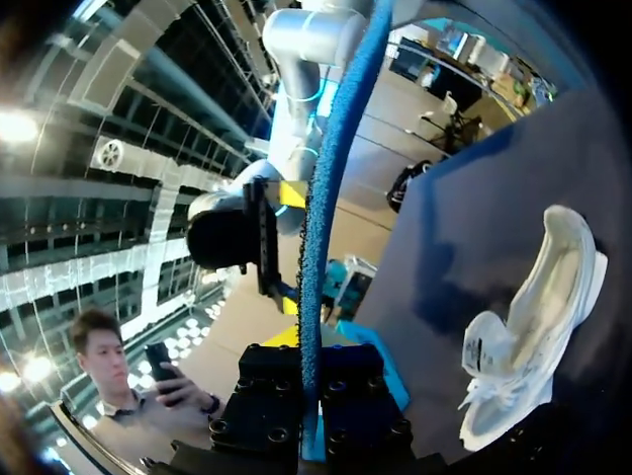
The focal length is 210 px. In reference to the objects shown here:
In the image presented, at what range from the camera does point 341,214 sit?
2.319 metres

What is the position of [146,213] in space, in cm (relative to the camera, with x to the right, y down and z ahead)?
(-394.8, -59.3, 381.2)

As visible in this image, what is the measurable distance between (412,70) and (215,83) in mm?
4386

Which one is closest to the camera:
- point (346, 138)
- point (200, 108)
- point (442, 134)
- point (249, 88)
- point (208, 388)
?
point (346, 138)

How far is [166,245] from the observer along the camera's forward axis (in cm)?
423.5

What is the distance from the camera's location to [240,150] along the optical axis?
5.986 metres

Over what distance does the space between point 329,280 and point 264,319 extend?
44.83 inches

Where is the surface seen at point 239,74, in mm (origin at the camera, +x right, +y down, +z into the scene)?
(-1995, -4323, 4173)

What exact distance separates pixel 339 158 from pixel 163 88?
200.09 inches

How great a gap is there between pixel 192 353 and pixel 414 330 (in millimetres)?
2295

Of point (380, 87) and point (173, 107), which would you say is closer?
point (380, 87)

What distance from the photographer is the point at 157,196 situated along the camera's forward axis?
11.920 feet

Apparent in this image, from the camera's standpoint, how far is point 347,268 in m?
2.013

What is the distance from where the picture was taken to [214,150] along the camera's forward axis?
5.221 m

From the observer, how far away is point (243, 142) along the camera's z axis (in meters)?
5.845

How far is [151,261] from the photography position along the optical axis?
3841mm

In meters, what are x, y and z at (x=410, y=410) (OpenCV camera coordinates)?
(0.196, 0.352, 0.299)

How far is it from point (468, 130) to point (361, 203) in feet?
4.842

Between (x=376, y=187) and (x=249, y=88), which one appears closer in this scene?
(x=376, y=187)

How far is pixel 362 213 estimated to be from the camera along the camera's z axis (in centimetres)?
225.6

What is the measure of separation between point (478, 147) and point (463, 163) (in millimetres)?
79

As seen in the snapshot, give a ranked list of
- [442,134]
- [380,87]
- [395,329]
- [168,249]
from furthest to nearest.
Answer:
[168,249] > [380,87] > [442,134] > [395,329]
